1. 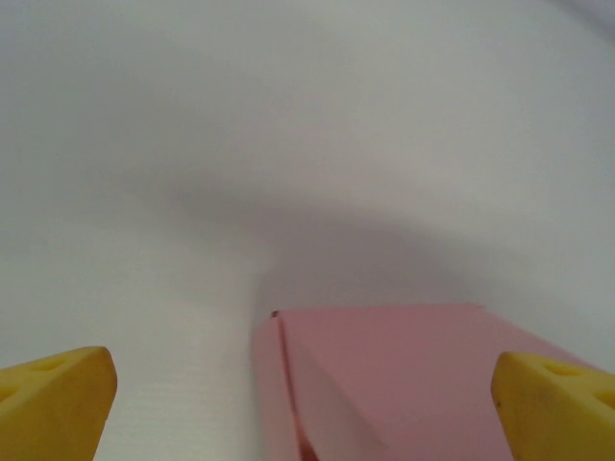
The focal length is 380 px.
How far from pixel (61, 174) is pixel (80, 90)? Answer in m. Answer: 0.050
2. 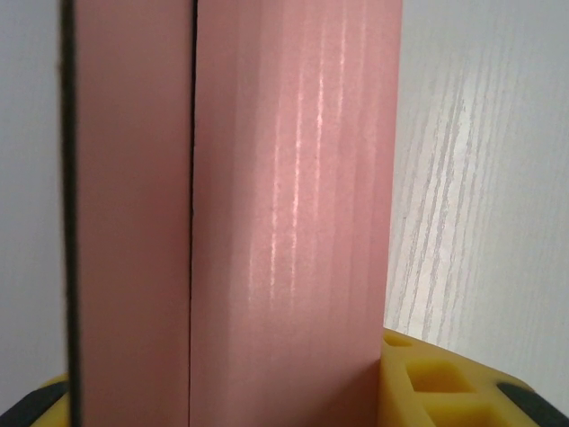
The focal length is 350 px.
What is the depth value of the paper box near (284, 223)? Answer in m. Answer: 0.062
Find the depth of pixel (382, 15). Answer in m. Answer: 0.064
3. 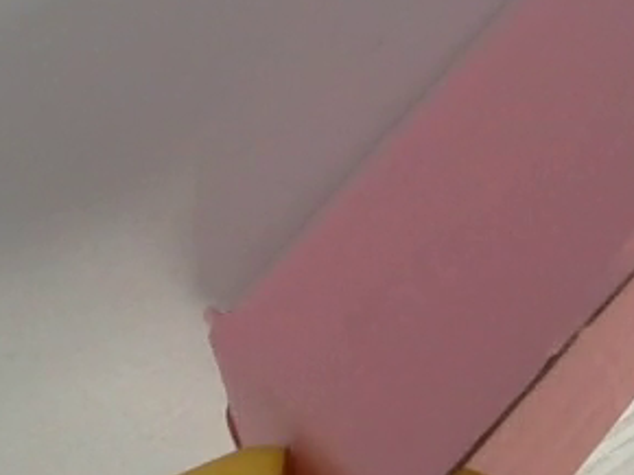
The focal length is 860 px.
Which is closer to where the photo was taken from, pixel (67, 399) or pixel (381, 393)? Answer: pixel (381, 393)
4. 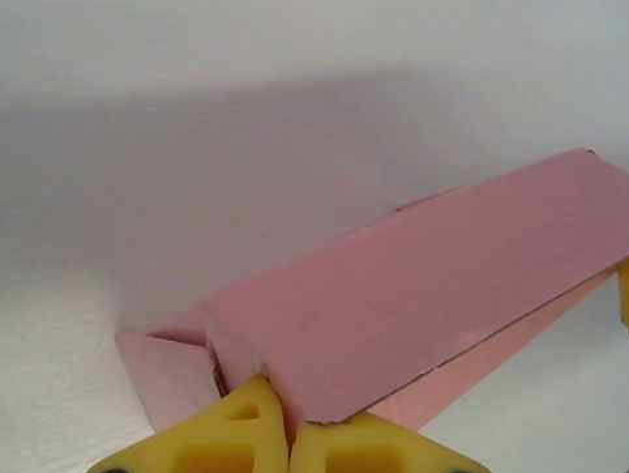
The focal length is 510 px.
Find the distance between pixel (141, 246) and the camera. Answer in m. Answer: 0.184
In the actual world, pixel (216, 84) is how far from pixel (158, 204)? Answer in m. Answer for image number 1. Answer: 0.089
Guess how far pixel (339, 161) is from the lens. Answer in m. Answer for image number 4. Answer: 0.237
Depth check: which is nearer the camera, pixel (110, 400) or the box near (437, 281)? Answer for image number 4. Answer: box near (437, 281)
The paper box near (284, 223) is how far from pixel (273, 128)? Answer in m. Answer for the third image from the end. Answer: 0.016
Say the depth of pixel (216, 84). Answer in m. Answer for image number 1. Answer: 0.246
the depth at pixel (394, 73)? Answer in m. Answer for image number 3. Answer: 0.215
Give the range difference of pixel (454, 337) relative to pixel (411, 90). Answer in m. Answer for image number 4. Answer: -0.170
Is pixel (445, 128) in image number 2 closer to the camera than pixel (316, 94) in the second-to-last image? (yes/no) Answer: Yes.
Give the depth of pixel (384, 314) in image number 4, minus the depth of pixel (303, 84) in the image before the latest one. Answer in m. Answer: -0.113
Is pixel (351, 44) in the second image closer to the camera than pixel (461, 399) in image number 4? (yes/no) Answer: Yes.
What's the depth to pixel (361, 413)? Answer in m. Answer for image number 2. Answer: 0.067
